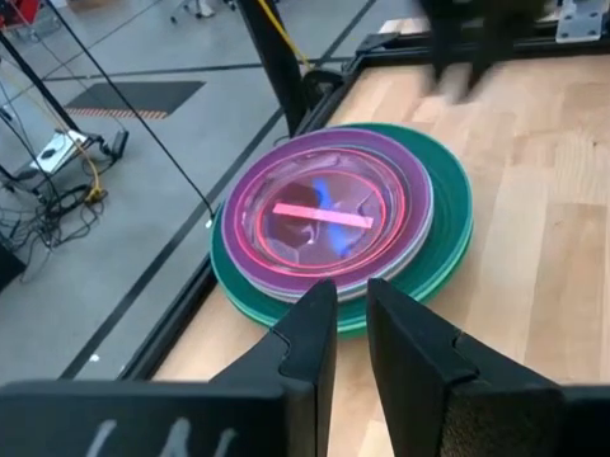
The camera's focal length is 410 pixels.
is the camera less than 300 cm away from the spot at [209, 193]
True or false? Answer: True
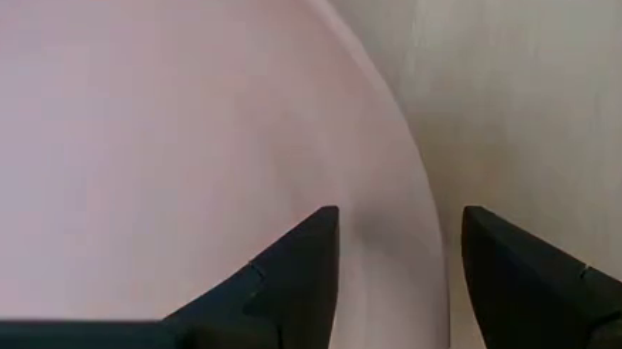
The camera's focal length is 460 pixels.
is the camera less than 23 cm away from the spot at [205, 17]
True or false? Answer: True
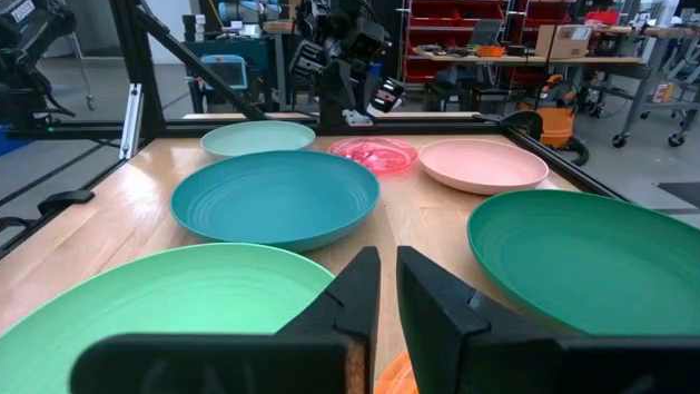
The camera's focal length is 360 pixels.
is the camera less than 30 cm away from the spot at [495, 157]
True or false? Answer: False
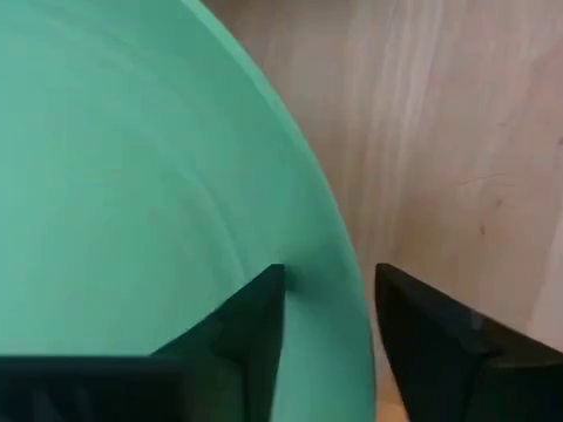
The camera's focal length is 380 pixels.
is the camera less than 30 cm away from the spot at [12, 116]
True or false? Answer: True
